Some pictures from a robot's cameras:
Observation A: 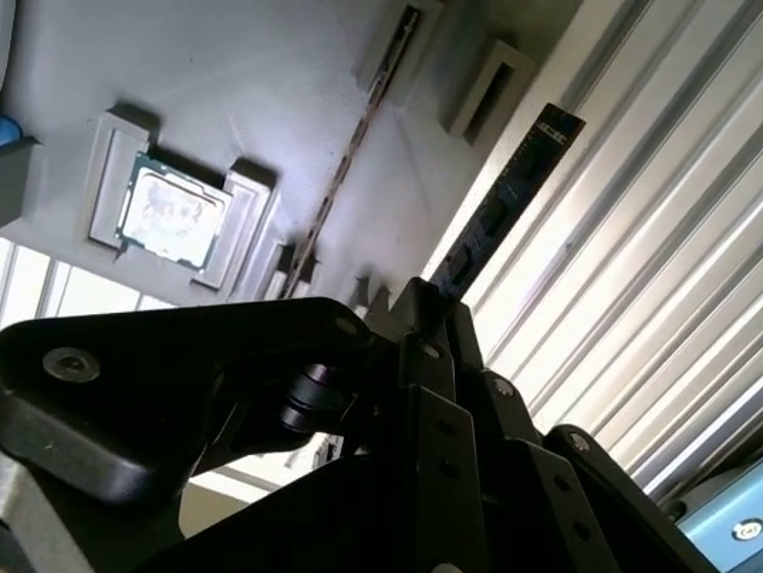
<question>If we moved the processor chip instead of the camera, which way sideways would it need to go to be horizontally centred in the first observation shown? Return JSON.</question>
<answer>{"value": "right"}</answer>
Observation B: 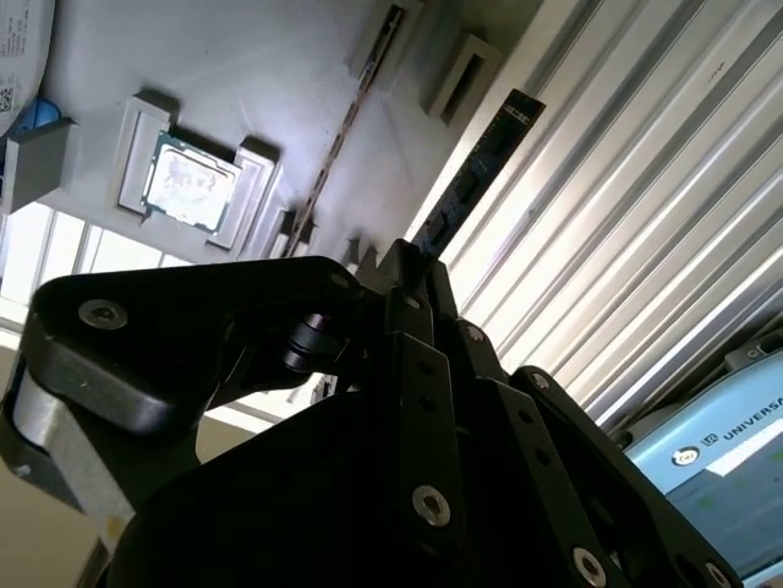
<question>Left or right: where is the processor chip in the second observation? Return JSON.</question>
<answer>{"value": "left"}</answer>
